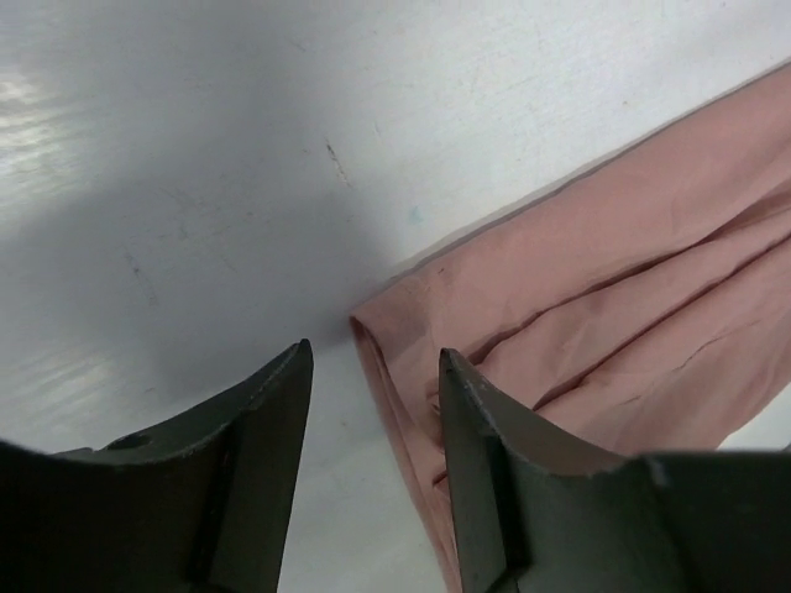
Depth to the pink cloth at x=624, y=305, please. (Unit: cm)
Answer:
22.6
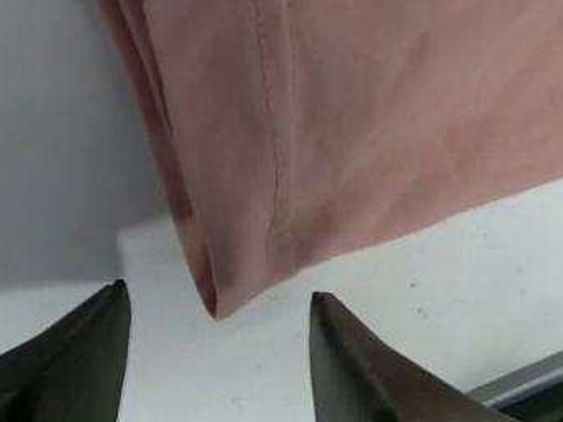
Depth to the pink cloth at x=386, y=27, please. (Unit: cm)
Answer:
13.5
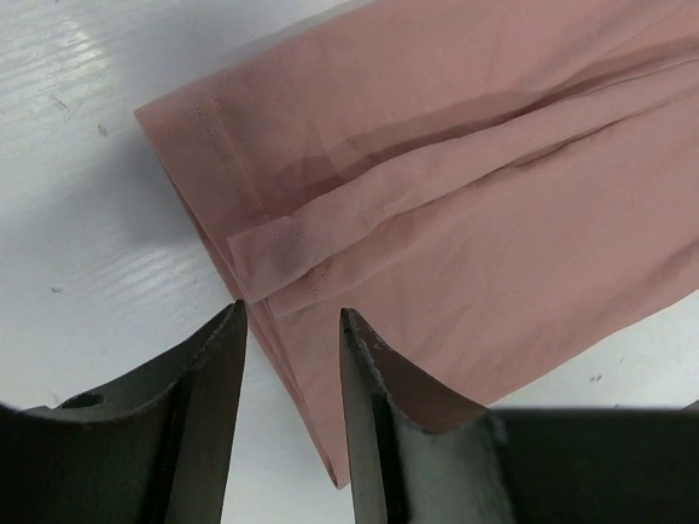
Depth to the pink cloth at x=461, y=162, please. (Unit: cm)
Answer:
19.5
